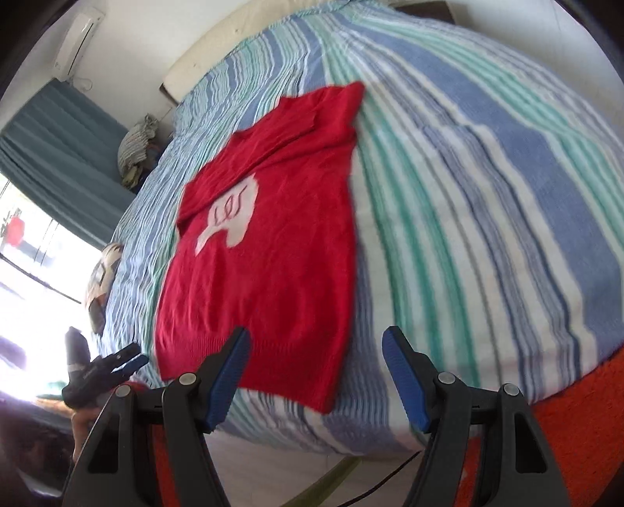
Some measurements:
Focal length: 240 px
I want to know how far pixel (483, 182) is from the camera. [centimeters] 14.8 cm
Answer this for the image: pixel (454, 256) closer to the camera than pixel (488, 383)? No
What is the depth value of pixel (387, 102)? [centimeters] 25.2 cm
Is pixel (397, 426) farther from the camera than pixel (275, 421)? No
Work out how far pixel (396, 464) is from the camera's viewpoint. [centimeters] 42.9 cm
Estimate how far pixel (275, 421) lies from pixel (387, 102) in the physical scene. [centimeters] 38.9 cm
